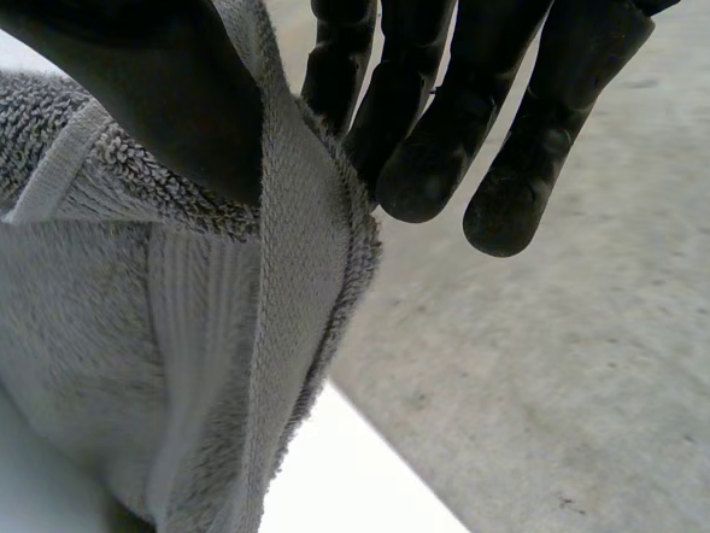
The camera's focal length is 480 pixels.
[request] Can you tell how far pixel (450, 229) is from the camera, in millimeters?
[reply] 671 mm
[request] Can you tell how far pixel (371, 476) is from the camera, in millimeters?
[reply] 533 mm
[request] Can you tell how far pixel (586, 209) is from the camera, in millimeters?
[reply] 596 mm
[request] Can you tell how far pixel (662, 399) is from the camera, in millimeters?
[reply] 521 mm
[request] Can you tell how far pixel (493, 527) is from the camera, in millimeters?
[reply] 568 mm
[request] Can you tell how far pixel (691, 40) is from the camera, in millimeters?
[reply] 584 mm
[request] Give the depth of pixel (706, 255) relative to the camera. Measure in millimeters.
[reply] 530 mm
[request] Can you measure pixel (450, 229) to pixel (691, 40), in millimeters?
[reply] 376 mm
